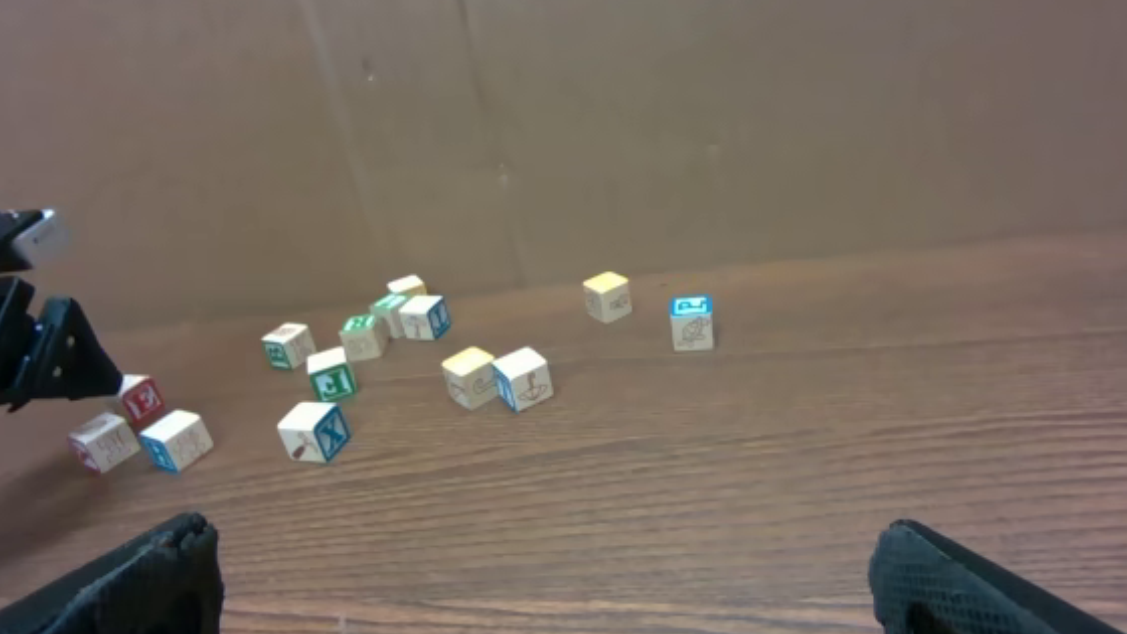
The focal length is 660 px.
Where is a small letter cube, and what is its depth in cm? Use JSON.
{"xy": [691, 306], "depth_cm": 48.3}
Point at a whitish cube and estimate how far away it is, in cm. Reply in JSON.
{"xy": [467, 367], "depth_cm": 46.6}
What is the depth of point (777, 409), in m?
0.408
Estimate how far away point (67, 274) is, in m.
0.776
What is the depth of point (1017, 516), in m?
0.304
